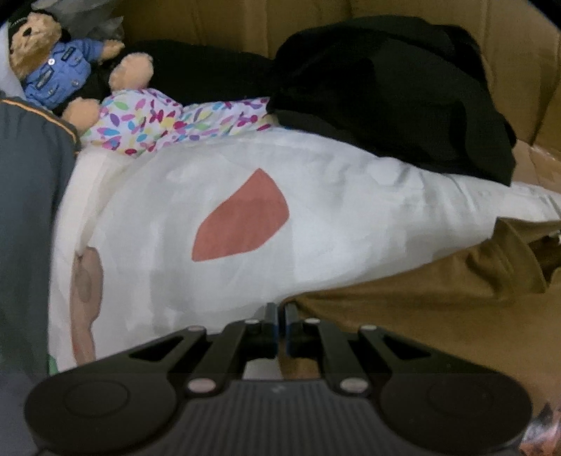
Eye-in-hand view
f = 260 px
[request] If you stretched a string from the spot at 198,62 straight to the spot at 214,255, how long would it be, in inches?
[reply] approx 11.8 inches
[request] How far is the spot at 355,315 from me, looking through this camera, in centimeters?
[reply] The spot at 355,315 sits about 15.7 centimeters away.
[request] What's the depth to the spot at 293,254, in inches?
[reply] 7.0 inches from the camera.
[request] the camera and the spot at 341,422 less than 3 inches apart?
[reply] Yes.
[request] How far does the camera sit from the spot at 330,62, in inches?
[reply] About 7.8 inches.
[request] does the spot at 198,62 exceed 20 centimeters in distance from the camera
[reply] Yes.
